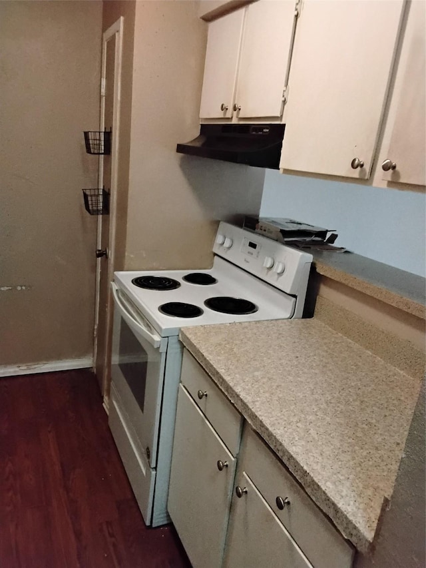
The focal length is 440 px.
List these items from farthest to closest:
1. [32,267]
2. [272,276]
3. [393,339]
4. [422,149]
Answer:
1. [32,267]
2. [272,276]
3. [393,339]
4. [422,149]

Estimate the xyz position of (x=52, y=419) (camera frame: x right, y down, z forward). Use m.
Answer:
(-0.90, 0.76, 2.47)

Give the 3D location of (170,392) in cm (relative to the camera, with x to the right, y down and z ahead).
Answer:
(-16, 41, 167)

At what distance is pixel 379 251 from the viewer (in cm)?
276

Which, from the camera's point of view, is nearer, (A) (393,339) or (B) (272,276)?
(A) (393,339)

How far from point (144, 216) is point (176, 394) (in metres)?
0.92

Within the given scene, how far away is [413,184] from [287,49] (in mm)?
744

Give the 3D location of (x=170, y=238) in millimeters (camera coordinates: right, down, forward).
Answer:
(-220, -232, 2250)

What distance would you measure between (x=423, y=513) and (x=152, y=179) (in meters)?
1.79

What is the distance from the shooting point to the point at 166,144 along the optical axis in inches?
83.0

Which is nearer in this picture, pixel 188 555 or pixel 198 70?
pixel 188 555

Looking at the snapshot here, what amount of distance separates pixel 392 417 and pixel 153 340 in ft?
2.74

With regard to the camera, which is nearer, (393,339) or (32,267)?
(393,339)

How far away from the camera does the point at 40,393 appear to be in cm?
269

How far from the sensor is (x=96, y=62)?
2.50 m

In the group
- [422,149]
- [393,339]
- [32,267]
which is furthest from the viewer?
[32,267]

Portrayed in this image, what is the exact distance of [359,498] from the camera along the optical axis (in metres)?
0.86

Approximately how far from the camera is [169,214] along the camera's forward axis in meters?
2.21

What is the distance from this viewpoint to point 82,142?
2.59m

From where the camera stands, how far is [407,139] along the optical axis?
1087 millimetres

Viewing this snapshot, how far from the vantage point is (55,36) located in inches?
93.8

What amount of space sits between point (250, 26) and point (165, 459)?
1.74 m

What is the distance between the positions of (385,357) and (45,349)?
2197mm
